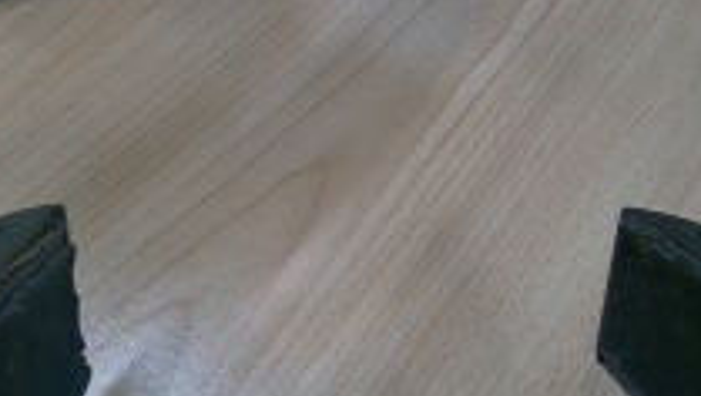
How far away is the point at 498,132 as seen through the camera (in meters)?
0.15

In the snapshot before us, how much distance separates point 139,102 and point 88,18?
0.084 feet

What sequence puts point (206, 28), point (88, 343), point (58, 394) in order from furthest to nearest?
point (206, 28) → point (88, 343) → point (58, 394)

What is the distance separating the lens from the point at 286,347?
0.406 feet

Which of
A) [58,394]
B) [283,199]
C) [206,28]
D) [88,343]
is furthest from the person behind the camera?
[206,28]

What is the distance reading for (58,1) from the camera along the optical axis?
158 mm

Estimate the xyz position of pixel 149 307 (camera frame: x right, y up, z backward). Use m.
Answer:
(-0.035, -0.019, -0.124)

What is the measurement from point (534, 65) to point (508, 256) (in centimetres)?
5.0

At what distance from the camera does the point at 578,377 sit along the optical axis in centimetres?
12.9

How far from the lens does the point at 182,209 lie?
0.14m

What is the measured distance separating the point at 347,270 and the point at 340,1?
0.07 m

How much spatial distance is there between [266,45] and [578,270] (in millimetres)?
79

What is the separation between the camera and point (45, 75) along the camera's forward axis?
14.7cm

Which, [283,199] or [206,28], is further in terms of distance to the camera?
[206,28]

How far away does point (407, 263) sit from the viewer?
136mm

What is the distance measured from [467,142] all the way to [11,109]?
92mm

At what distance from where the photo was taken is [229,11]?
0.16 m

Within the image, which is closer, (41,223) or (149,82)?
(41,223)

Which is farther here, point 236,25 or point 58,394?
point 236,25

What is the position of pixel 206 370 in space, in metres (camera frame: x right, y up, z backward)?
(-0.024, -0.029, -0.119)

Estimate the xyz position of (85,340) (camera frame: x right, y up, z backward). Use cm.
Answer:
(-4.5, -2.4, -11.8)

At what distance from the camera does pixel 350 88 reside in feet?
0.51

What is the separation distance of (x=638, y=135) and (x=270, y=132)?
0.08 metres
